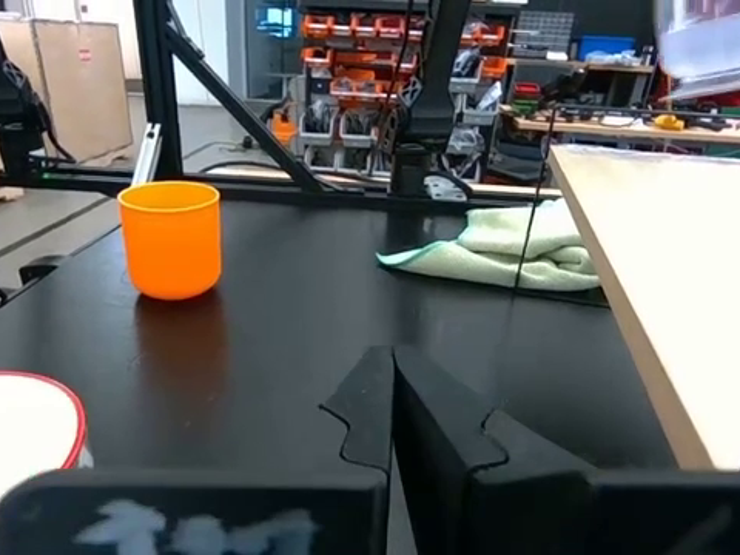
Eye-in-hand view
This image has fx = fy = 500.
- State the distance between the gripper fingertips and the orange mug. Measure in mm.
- 348 mm
